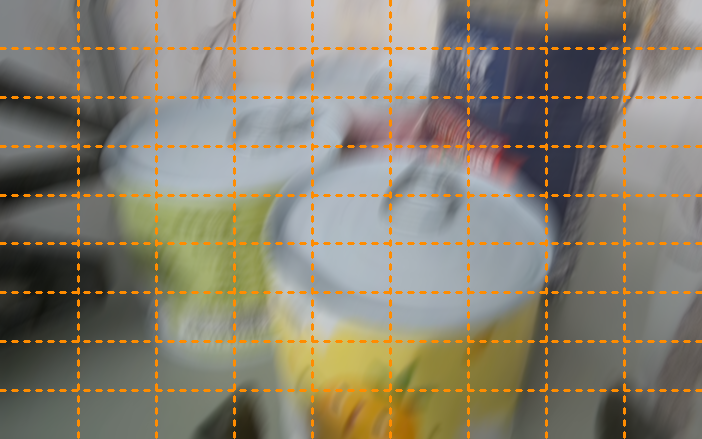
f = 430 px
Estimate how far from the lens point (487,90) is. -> Its depth is about 130 mm.
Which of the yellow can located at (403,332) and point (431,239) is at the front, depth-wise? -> The yellow can located at (403,332) is in front.
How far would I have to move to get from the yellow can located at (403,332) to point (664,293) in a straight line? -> Just about 394 mm.
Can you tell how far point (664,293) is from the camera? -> Depth: 362 mm.
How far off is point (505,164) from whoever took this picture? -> 139 mm from the camera.
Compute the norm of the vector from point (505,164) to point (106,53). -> Looks like 710 mm.
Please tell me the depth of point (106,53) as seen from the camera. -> Roughly 684 mm.
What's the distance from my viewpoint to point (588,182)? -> Somewhere near 142 mm.
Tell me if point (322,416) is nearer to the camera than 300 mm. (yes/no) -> Yes.
